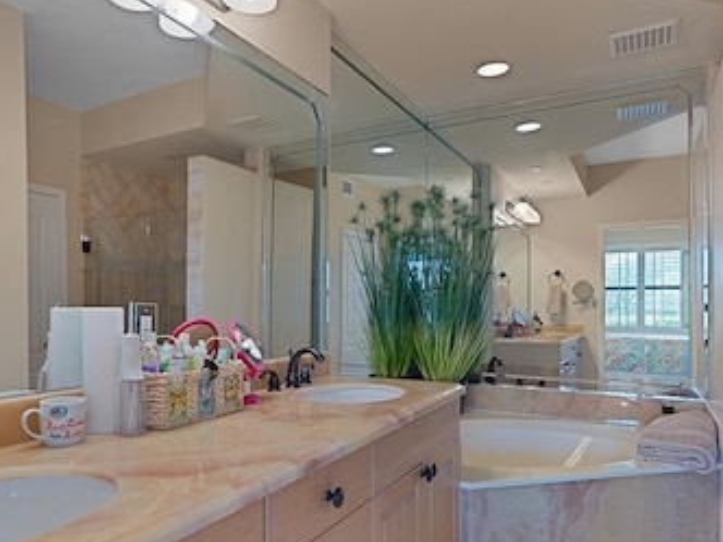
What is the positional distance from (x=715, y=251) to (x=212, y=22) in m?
2.41

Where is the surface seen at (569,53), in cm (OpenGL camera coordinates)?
(90, 95, -279)

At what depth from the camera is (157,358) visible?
1320 millimetres

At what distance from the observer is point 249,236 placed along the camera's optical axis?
80.3 inches

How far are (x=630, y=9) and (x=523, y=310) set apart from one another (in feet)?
5.94

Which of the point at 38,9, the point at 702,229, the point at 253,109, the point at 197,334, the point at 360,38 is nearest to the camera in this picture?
the point at 38,9

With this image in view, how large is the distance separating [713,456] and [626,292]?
120 centimetres

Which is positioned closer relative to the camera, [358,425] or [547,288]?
[358,425]

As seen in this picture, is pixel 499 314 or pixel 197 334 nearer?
pixel 197 334

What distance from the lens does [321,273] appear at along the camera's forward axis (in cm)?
244

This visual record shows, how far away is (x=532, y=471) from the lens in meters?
2.40

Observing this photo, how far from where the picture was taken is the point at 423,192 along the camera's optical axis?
3419 millimetres

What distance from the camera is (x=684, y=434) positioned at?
2532 millimetres

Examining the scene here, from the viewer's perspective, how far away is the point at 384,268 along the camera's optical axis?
2.88m

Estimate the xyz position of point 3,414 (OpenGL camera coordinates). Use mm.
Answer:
(-720, -288, -1063)

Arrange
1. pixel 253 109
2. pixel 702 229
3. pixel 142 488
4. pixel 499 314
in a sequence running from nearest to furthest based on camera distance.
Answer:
pixel 142 488, pixel 253 109, pixel 702 229, pixel 499 314

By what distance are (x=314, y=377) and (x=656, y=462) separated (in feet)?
4.86

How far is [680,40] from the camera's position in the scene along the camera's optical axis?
2654 millimetres

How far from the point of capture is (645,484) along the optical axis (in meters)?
2.45

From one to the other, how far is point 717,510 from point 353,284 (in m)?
1.81

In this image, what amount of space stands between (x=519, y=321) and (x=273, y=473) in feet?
9.79

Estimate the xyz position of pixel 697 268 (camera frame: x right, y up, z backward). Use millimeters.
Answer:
(1646, -8, -3116)

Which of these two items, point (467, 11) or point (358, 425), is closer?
point (358, 425)
